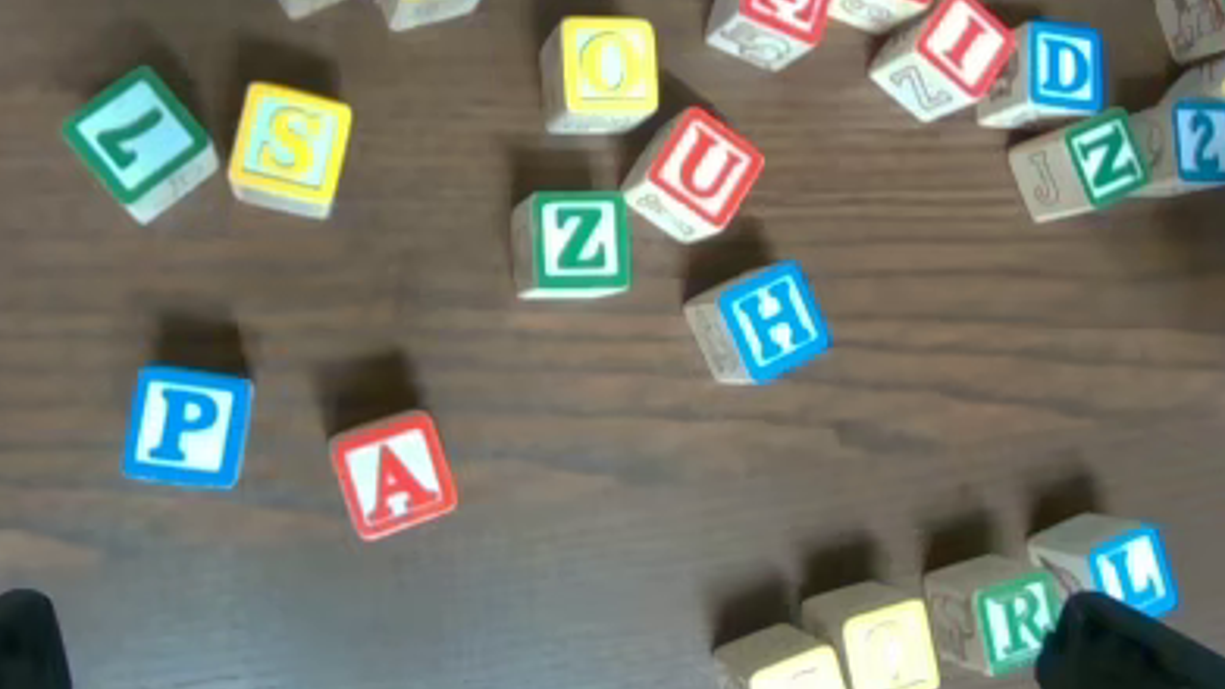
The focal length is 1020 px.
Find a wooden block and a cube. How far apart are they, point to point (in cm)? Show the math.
Wooden block: at (139, 139), depth ≈ 28.1 cm
Cube: at (759, 321), depth ≈ 32.0 cm
Offset across the image ≈ 18.7 cm
Depth offset = 32.0 - 28.1 = 3.9 cm
Distance = sqrt(offset across the image^2 + depth offset^2) = sqrt(18.7^2 + 3.9^2) = 19.1 cm
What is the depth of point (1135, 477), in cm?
38.3
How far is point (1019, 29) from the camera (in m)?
0.358
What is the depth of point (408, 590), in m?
0.317
